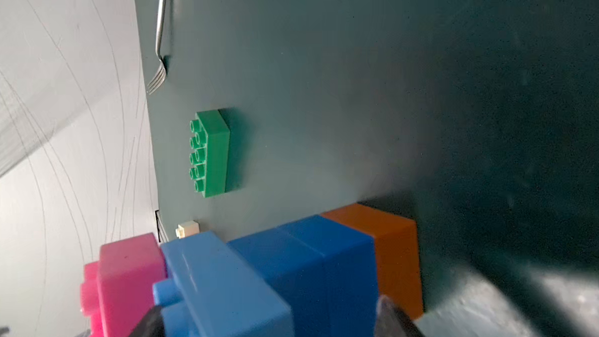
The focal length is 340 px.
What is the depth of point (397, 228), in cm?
11.1
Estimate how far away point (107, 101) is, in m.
0.74
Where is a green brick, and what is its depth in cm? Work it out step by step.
Location: (209, 129)
Endpoints: (209, 110), (209, 196)
Span in pixels = 196 - 110 = 86 px
True span ≈ 6.9 cm
Distance from the camera = focal length * true span / span in pixels = 340 * 6.9 / 86 = 27.3 cm
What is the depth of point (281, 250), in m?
0.11
